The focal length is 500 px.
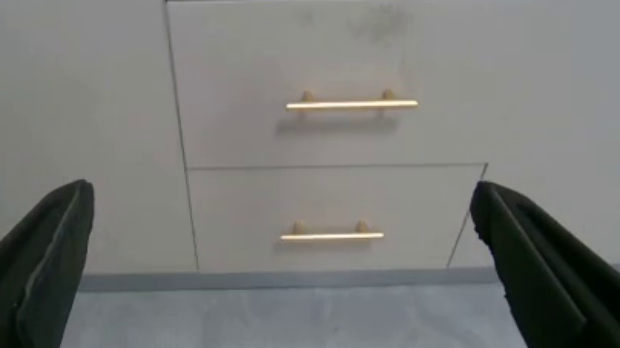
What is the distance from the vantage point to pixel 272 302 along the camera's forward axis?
0.842 m

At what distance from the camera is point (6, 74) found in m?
0.533

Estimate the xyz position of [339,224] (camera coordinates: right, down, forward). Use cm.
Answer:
(4.0, 7.3, 73.1)

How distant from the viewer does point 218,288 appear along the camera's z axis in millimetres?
852

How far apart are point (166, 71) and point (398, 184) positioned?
337mm

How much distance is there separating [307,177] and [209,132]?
14.3cm

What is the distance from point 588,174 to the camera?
2.420 ft

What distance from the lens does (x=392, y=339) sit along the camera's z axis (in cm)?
81.2

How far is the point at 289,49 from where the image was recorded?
0.553 meters

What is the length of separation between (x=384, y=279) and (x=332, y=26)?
1.600 ft

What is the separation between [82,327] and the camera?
2.557 feet

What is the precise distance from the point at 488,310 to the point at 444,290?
0.076 m

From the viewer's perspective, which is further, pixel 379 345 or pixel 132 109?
pixel 379 345

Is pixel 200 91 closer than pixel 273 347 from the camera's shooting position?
Yes

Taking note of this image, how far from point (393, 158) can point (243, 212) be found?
8.40 inches

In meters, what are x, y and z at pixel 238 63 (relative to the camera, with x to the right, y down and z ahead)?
(-0.080, -0.121, 0.556)

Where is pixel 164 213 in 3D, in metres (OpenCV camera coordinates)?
(-0.205, 0.056, 0.688)

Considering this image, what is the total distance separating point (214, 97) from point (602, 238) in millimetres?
651

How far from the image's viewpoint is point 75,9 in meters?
0.502

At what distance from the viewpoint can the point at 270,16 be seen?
0.529 meters

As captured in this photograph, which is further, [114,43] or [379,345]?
[379,345]
